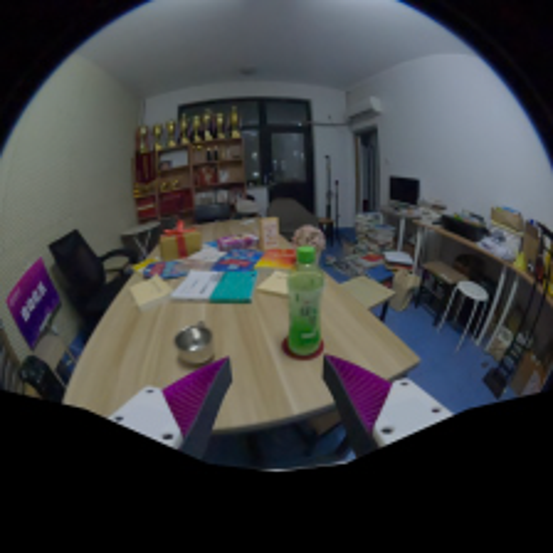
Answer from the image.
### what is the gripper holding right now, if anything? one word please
nothing

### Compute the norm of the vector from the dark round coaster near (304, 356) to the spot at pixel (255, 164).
11.7 ft

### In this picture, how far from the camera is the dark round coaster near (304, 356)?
1.3 ft

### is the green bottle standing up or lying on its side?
the green bottle is standing upright.

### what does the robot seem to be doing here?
it seems to be reaching over the table with an open gripper, maybe to pick up or move something on it.

